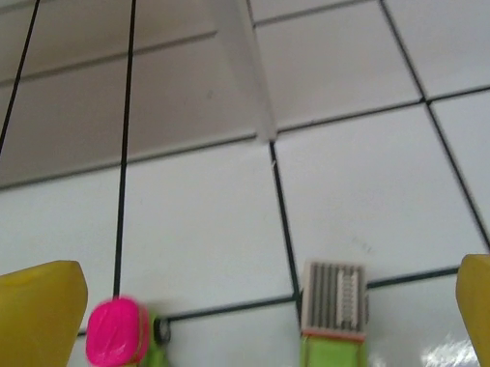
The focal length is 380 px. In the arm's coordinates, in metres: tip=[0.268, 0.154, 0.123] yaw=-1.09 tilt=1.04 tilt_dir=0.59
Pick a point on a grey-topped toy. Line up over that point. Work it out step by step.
Grey-topped toy: pixel (333, 304)
Spot straight below the gripper: (303, 321)
Error right in the image ≈ 0.013 m
Error up in the image ≈ 0.006 m
Image right, in the arm's axes = (cos(yaw), sin(yaw)) = (cos(-1.09), sin(-1.09)) = (0.462, -0.887)
Image up, in the arm's axes = (-sin(yaw), cos(yaw)) = (0.887, 0.462)
Move = error right × image right + error up × image up = 0.013 × (0.462, -0.887) + 0.006 × (0.887, 0.462) = (0.011, -0.009) m
New position = tip + move = (0.268, 0.154) + (0.011, -0.009) = (0.279, 0.145) m
Distance to move = √(0.011² + (-0.009)²) = 0.014 m
Lined up already (within 0.02 m)? 0.014 < 0.02, so yes
